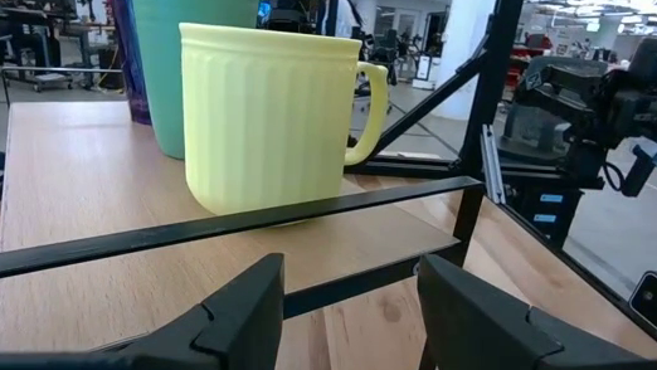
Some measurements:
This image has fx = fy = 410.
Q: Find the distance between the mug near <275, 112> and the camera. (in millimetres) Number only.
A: 165
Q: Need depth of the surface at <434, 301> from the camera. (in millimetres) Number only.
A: 93
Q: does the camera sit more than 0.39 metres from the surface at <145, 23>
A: No
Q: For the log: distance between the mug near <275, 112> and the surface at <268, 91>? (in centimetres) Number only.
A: 0.9
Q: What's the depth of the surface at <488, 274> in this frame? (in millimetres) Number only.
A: 474
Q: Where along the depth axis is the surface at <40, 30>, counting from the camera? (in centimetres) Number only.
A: 468.1
